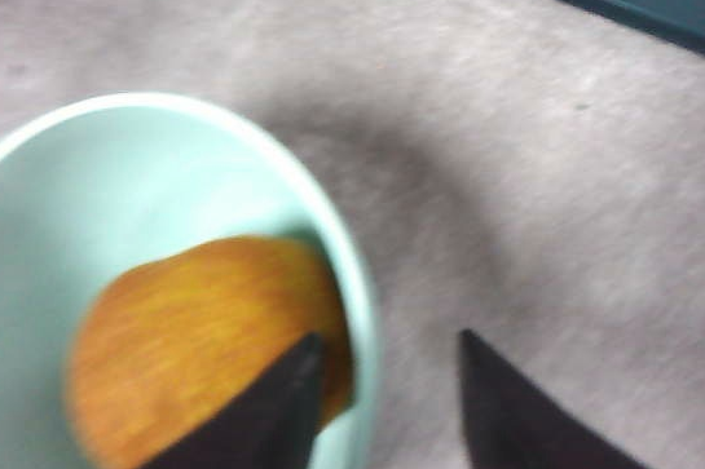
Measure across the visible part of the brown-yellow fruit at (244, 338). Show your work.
True size ≈ 6.4 cm
Edge pixels: (68, 384), (342, 313)
Apparent size = sqrt((342 - 68)^2 + (384 - 313)^2) = 283 px
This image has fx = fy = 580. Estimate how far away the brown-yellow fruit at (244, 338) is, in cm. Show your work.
Distance from the camera = focal length * true size / apparent size = 580 * 6.4 / 283 = 13.1 cm
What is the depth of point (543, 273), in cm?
15.4
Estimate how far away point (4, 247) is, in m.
0.145
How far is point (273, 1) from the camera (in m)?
0.189
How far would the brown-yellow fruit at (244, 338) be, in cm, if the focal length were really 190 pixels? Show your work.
Distance from the camera = focal length * true size / apparent size = 190 * 6.4 / 283 = 4.3 cm
